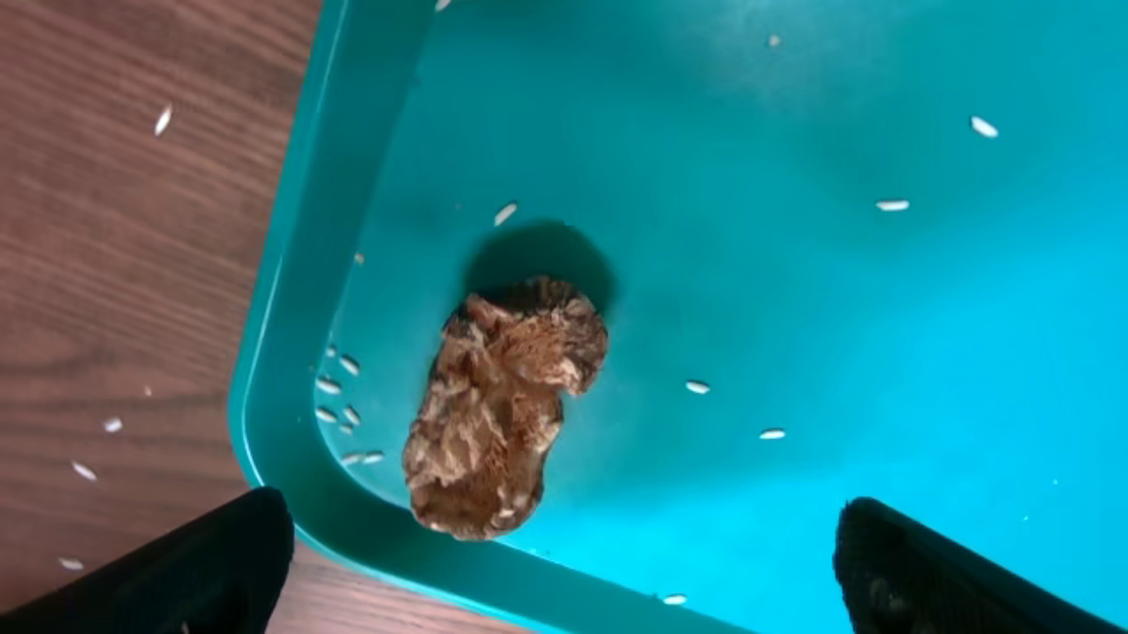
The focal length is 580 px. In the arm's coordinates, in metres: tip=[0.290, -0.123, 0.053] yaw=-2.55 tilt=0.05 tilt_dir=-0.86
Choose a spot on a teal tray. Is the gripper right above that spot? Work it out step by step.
Teal tray: pixel (906, 333)
Where the gripper would land: (564, 389)
Error right in the image: about 0.086 m
Error up in the image: about 0.010 m
Image right, in the arm's axes = (cos(yaw), sin(yaw)) = (cos(-2.55), sin(-2.55)) = (-0.830, -0.558)
Image up, in the arm's axes = (-sin(yaw), cos(yaw)) = (0.558, -0.830)
Move = error right * image right + error up * image up = 0.086 * (-0.830, -0.558) + 0.010 * (0.558, -0.830) = (-0.066, -0.056) m
New position = tip + move = (0.290, -0.123) + (-0.066, -0.056) = (0.224, -0.179) m
Distance to move = sqrt((-0.066)^2 + (-0.056)^2) = 0.087 m
Lined up (within 0.02 m)? 0.087 >= 0.02, so no
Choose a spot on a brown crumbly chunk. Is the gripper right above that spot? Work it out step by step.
Brown crumbly chunk: pixel (522, 351)
Where the gripper would land: (564, 389)
Error right in the image: about -0.010 m
Error up in the image: about 0.008 m
Image right, in the arm's axes = (cos(yaw), sin(yaw)) = (cos(-2.55), sin(-2.55)) = (-0.830, -0.558)
Image up, in the arm's axes = (-sin(yaw), cos(yaw)) = (0.558, -0.830)
Move = error right * image right + error up * image up = -0.010 * (-0.830, -0.558) + 0.008 * (0.558, -0.830) = (0.013, -0.001) m
New position = tip + move = (0.290, -0.123) + (0.013, -0.001) = (0.303, -0.124) m
Distance to move = sqrt(0.013^2 + (-0.001)^2) = 0.013 m
Lined up (within 0.02 m)? 0.013 < 0.02, so yes
